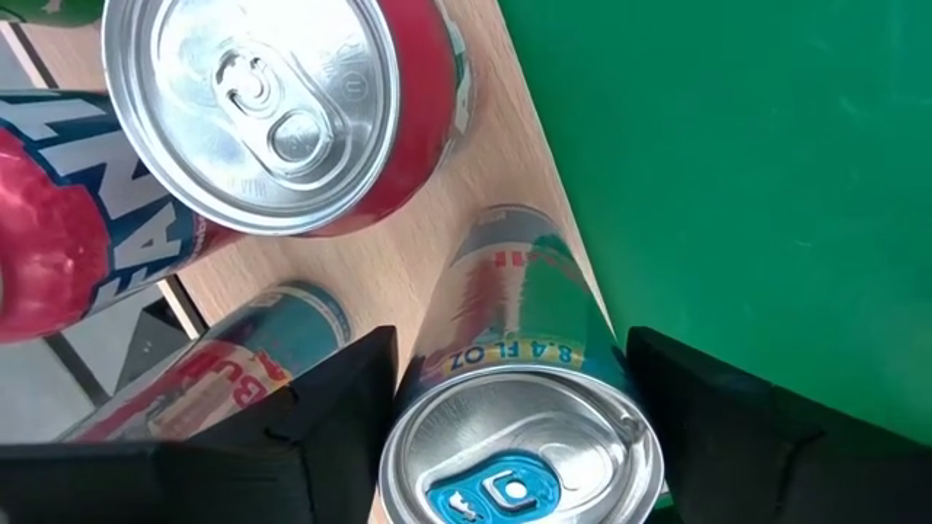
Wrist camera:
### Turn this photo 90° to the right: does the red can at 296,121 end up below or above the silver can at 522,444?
Above.

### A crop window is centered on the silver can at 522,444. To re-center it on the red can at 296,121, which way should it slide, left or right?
Left.

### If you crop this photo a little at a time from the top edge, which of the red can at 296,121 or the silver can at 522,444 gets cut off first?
The red can.

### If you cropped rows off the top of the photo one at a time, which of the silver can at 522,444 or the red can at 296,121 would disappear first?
The red can.

